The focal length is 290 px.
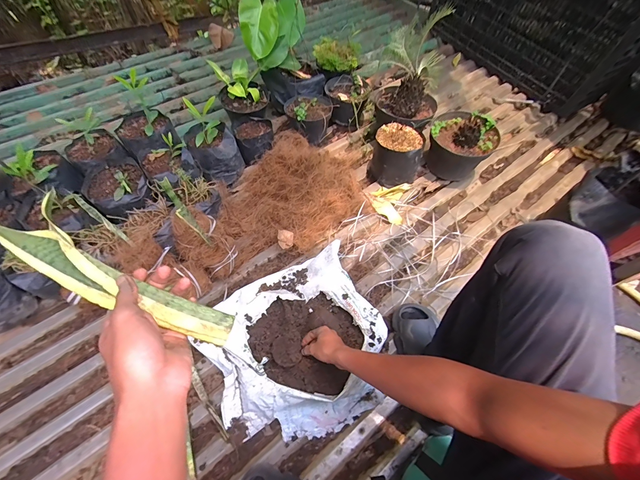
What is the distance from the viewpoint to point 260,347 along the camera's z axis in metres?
0.67

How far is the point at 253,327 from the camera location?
706 mm

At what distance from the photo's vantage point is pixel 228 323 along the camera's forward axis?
0.31 m

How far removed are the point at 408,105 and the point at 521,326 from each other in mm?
817

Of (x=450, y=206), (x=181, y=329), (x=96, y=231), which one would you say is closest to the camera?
(x=181, y=329)

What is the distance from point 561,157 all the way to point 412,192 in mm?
640

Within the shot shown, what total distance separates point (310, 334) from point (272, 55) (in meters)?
0.88

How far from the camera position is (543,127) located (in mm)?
1196

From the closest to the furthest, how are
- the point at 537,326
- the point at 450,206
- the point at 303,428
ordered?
the point at 537,326 < the point at 303,428 < the point at 450,206

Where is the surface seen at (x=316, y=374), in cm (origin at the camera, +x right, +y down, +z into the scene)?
(-0.7, 29.2, 63.1)

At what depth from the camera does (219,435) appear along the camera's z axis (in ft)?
2.04

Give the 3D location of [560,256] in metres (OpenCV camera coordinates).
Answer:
(0.274, 0.019, 0.331)

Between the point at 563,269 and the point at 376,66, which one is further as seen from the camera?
the point at 376,66

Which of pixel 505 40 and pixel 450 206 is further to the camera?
pixel 505 40

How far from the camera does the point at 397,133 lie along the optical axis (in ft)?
3.02

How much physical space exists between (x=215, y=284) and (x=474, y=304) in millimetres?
623

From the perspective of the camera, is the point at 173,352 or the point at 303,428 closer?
the point at 173,352

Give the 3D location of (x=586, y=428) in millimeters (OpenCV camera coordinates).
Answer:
(224, 159, 245)

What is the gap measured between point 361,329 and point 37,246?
0.59m

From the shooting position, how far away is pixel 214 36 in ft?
4.58

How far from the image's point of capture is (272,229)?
0.84 metres

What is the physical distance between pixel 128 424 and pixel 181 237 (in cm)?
59.1

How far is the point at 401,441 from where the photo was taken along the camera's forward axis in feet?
2.04
